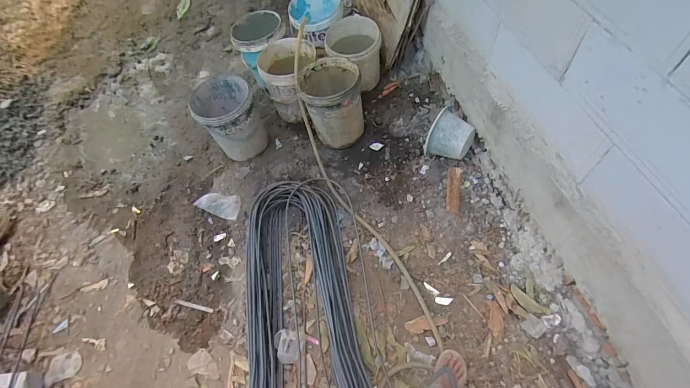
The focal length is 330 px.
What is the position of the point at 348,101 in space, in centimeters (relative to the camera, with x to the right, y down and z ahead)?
(1.6, -42.0, 149.3)

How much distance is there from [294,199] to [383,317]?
0.659 m

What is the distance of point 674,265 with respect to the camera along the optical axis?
772mm

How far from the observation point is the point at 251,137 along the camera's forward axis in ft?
5.498

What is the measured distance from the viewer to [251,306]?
1.326 metres

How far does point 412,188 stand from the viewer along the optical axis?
1570mm

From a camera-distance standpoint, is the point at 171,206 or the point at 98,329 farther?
the point at 171,206

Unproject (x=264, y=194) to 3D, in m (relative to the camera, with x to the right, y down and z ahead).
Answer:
(-0.373, 0.001, 1.514)

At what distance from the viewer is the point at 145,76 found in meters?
2.270

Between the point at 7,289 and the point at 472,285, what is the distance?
6.630 ft

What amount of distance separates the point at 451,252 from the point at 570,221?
45.5cm

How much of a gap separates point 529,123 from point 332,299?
969 mm

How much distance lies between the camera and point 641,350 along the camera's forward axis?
0.927m

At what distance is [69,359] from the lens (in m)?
1.371

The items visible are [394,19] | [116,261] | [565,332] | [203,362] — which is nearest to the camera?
[565,332]

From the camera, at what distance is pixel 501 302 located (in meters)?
1.251

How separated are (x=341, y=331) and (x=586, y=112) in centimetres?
107.3

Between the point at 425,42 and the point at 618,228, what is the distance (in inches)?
49.96

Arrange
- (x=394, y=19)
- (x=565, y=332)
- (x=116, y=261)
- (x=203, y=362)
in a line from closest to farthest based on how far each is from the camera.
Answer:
(x=565, y=332), (x=203, y=362), (x=116, y=261), (x=394, y=19)

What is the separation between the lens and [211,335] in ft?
4.624

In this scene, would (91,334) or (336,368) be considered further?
(91,334)

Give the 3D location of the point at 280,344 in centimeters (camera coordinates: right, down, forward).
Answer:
(-25.5, 59.4, 129.1)

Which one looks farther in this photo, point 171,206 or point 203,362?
point 171,206
